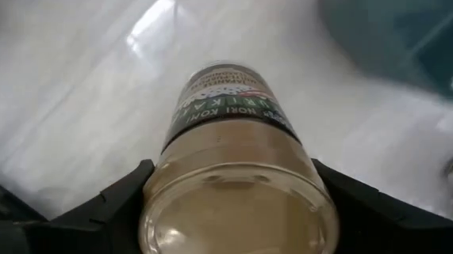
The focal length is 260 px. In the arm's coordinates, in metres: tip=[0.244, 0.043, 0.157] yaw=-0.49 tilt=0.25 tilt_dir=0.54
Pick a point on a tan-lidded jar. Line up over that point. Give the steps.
Tan-lidded jar: pixel (239, 212)
Where the gripper would land: (229, 173)
Gap right in the image ≈ -0.006 m (as if seen from straight overhead; perspective puts the point's pixel right of the landing spot)
Gap up in the image ≈ 0.001 m
Image right, in the arm's axes = (cos(yaw), sin(yaw)) = (cos(-0.49), sin(-0.49)) = (0.882, -0.471)
Image up, in the arm's axes = (-sin(yaw), cos(yaw)) = (0.471, 0.882)
Move = gap right · image right + gap up · image up = -0.006 · (0.882, -0.471) + 0.001 · (0.471, 0.882) = (-0.005, 0.004) m
Goal = tip + move = (0.244, 0.043) + (-0.005, 0.004) = (0.239, 0.047) m
Length of the move = √((-0.005)² + 0.004²) = 0.006 m
Lined up before moving (within 0.02 m)? 0.006 < 0.02, so yes
